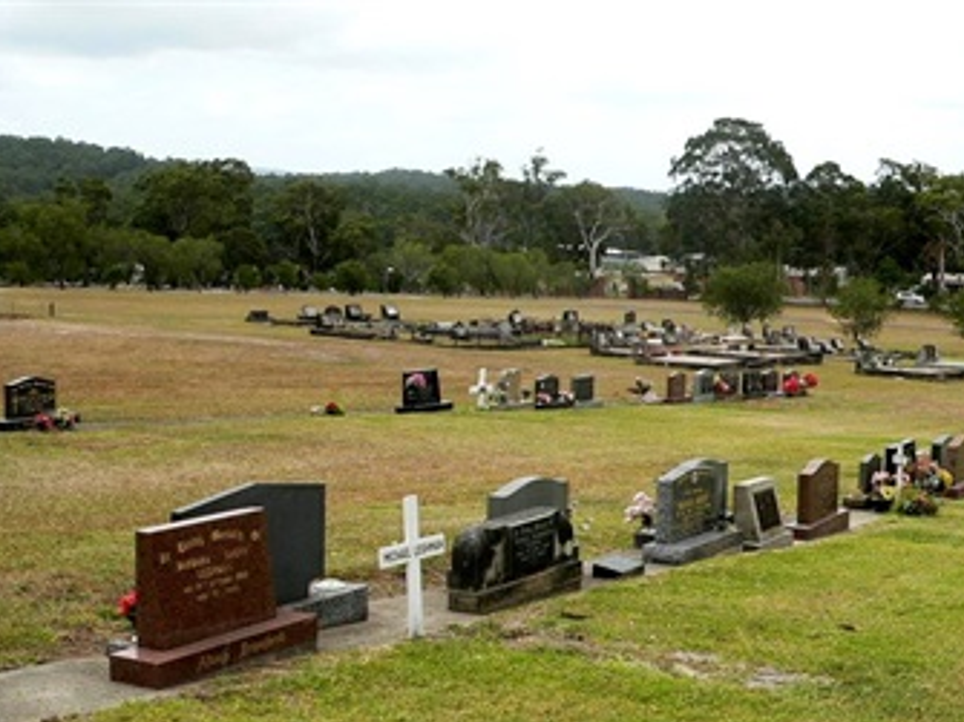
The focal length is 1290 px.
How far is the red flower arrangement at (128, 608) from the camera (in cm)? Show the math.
Edges: (132, 588), (131, 628)
True span ≈ 31.4 cm
Span in pixels = sqrt((132 - 131)^2 + (628 - 588)^2) = 40 px
Distance from the camera = focal length * true span / span in pixels = 1290 * 31.4 / 40 = 1012.6 cm
